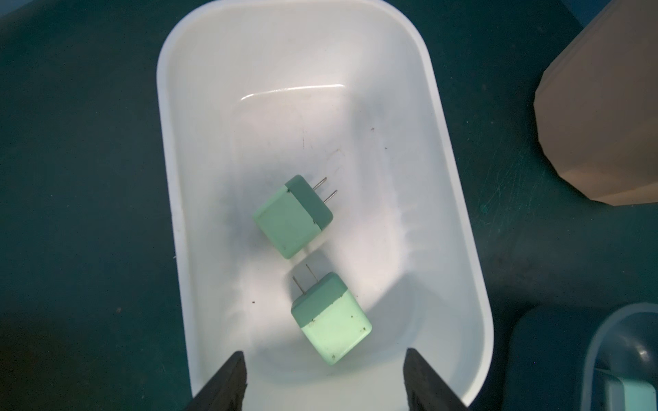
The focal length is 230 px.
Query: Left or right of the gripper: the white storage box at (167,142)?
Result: left
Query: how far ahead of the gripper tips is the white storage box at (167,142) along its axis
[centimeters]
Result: about 6.2 centimeters
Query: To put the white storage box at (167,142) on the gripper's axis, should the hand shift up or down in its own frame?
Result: up
